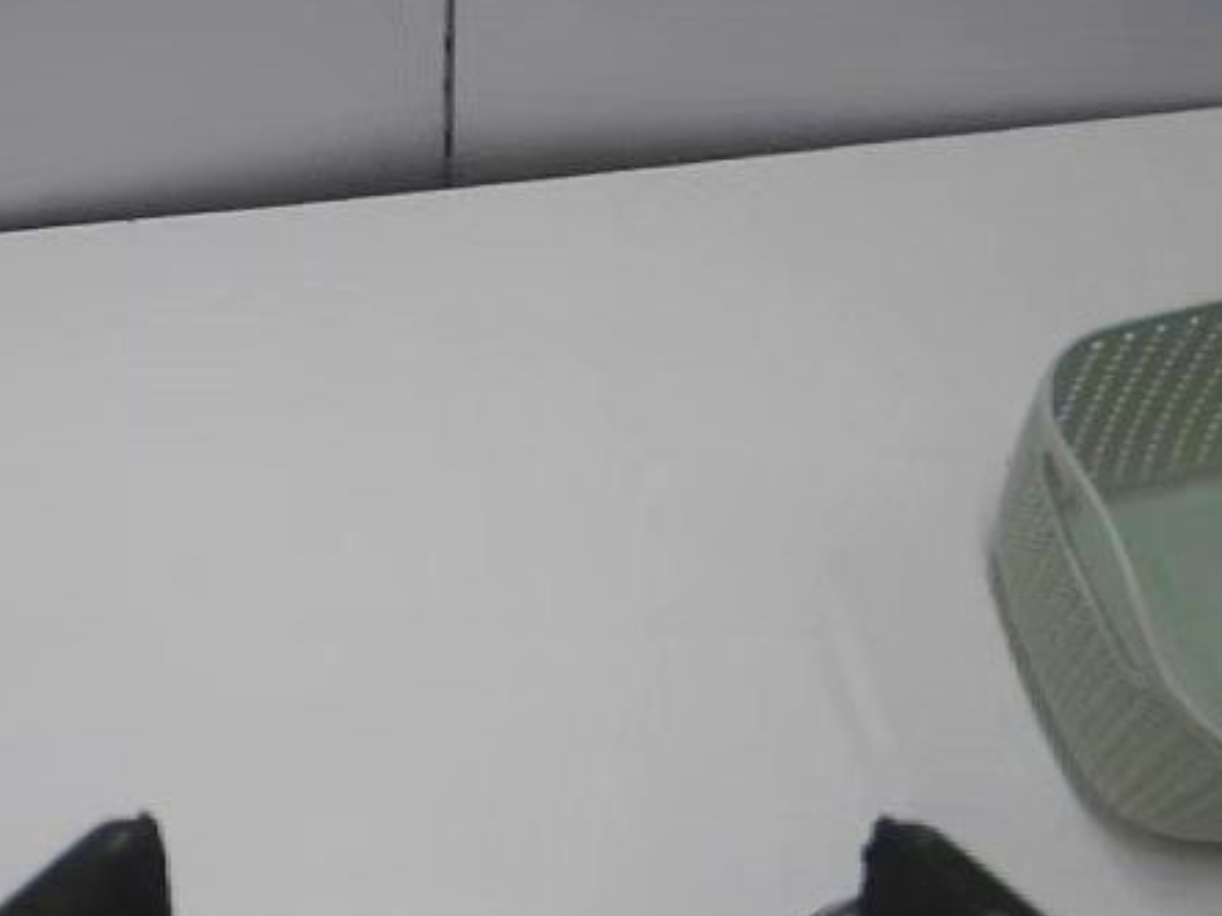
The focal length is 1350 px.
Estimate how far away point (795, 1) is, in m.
0.529
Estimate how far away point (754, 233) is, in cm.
55.1
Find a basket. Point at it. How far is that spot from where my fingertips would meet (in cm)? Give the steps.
Where the fingertips would meet: pixel (505, 910), depth ≈ 12.0 cm
Basket: pixel (1193, 434), depth ≈ 46.8 cm
Ahead = object depth − fingertip depth = 46.8 − 12.0 = 34.8 cm
Right of the fingertips ≈ 24.2 cm
Down from the fingertips ≈ -7.2 cm
Straight-line distance = √(ahead² + right² + down²) = √(34.8² + 24.2² + (-7.2)²) = 43.0 cm
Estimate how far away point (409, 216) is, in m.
0.545
